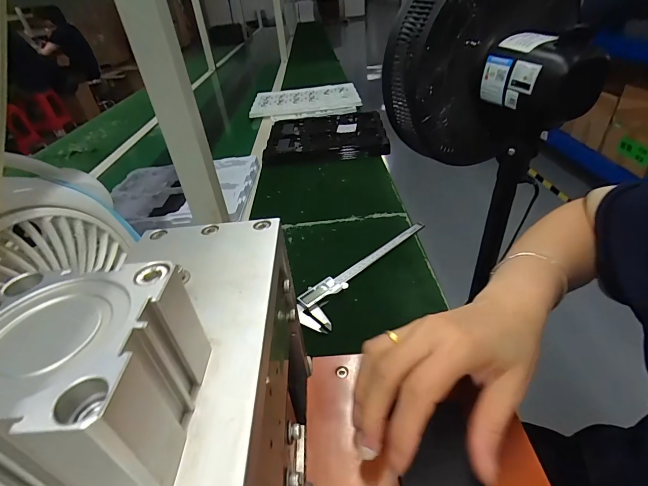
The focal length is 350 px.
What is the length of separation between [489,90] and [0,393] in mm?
615

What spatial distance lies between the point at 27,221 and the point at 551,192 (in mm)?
2338

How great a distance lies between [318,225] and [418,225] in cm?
17.4

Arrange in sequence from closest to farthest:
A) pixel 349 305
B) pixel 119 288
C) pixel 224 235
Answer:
1. pixel 119 288
2. pixel 224 235
3. pixel 349 305

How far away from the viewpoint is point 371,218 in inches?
25.23

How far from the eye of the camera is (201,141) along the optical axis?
0.460 m

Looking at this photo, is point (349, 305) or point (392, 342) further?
point (349, 305)

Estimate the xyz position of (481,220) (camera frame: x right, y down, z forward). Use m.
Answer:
(0.421, -0.059, 0.950)

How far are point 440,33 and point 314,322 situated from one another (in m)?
0.458

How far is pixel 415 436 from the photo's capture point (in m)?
0.185

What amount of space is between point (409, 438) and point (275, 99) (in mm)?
1324

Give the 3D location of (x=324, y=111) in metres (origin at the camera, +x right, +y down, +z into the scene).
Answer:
(0.002, -0.430, 1.159)

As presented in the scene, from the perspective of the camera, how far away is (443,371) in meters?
0.197

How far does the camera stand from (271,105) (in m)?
1.288

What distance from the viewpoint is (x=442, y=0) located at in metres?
0.492

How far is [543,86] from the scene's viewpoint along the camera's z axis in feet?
1.566

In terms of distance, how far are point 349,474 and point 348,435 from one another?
2.4 centimetres

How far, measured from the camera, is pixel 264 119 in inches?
47.06

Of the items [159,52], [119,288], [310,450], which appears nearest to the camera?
[119,288]

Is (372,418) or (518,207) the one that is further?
(518,207)

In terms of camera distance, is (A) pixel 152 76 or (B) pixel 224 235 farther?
(A) pixel 152 76

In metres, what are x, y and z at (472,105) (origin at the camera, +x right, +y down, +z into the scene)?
(0.236, -0.219, 0.567)

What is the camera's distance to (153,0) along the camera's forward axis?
0.366 metres
